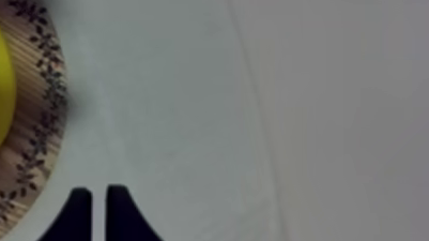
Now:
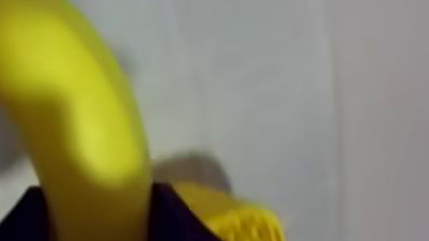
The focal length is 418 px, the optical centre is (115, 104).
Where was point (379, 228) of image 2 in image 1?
out of view
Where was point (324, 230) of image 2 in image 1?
out of view
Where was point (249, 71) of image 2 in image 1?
out of view
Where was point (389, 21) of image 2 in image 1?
[330, 198]
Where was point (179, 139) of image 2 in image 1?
out of view
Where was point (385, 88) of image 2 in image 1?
out of view
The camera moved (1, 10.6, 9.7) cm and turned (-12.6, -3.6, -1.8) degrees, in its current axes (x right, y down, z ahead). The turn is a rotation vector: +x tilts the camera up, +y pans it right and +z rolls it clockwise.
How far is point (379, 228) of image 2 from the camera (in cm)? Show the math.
Match in image 1: out of view, so can't triangulate
Estimated depth ≈ 44.6 cm
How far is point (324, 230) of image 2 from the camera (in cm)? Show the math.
Match in image 1: out of view, so can't triangulate
Estimated depth ≈ 48.1 cm
